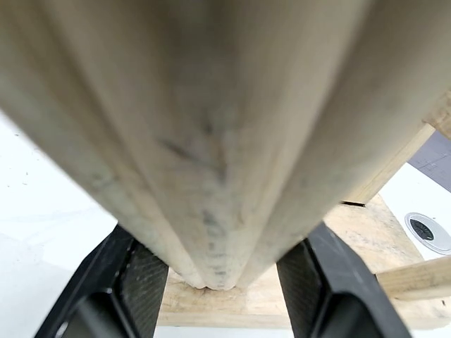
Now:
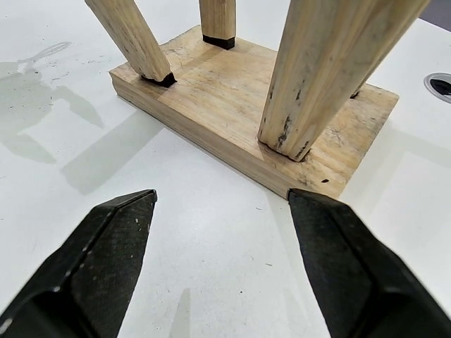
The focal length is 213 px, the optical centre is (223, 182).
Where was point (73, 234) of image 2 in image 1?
on the gripper
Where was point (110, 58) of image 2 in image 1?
hidden
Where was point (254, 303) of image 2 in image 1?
out of view
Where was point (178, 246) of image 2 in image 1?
out of view
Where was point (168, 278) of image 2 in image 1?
out of view
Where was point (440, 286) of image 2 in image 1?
out of view
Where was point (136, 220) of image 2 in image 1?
on the gripper
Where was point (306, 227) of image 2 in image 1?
on the gripper
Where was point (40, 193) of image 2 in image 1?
out of view
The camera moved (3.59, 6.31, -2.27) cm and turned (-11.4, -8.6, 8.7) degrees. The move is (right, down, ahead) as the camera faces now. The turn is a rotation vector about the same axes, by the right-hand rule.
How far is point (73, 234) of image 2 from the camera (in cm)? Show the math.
Same point in image 1: it moves with the camera, so can't triangulate
Depth: about 6.0 cm
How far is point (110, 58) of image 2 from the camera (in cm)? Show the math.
Same point in image 1: hidden, so can't triangulate
Depth: about 27.7 cm
